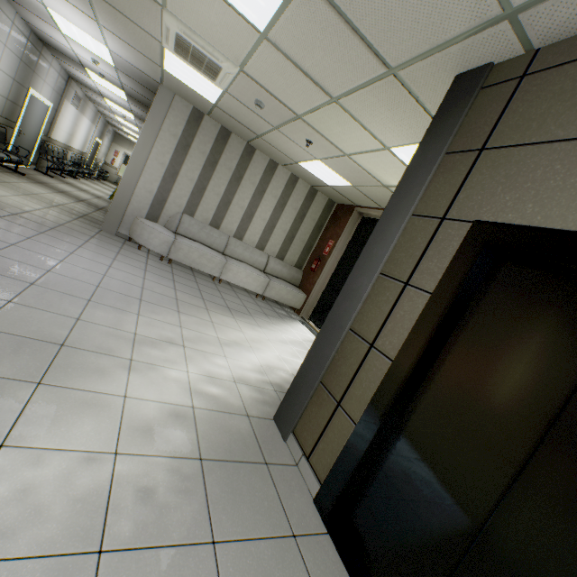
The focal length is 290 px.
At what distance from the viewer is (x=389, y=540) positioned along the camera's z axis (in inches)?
64.1

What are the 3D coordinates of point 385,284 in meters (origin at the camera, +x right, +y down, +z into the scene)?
(0.73, -0.03, 2.17)

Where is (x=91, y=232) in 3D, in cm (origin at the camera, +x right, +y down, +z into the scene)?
(-393, -112, 575)

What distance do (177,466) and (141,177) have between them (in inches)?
249

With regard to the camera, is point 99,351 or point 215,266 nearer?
point 99,351

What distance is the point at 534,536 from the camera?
1189 millimetres

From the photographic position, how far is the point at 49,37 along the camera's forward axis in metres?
6.60

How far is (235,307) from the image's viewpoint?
561 centimetres

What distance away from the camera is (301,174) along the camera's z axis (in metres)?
7.25

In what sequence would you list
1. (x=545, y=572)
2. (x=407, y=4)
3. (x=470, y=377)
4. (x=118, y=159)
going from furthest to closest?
(x=118, y=159)
(x=407, y=4)
(x=470, y=377)
(x=545, y=572)

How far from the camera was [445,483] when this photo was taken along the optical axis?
1507mm

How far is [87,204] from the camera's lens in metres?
8.38

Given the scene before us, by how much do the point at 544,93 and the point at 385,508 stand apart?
2.62m

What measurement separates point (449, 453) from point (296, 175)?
23.6 feet

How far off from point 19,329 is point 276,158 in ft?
20.2

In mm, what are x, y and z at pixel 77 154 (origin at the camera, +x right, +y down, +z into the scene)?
(-9967, -6312, 13602)

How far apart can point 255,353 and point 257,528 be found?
2385 mm

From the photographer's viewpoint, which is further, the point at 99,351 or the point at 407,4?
the point at 99,351

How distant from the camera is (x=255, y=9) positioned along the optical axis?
2.68 meters

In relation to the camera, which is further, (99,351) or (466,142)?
(99,351)

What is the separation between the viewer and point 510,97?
1.87 m

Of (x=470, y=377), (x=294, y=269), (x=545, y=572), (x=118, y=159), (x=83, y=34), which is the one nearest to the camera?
(x=545, y=572)

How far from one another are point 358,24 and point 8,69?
864 centimetres
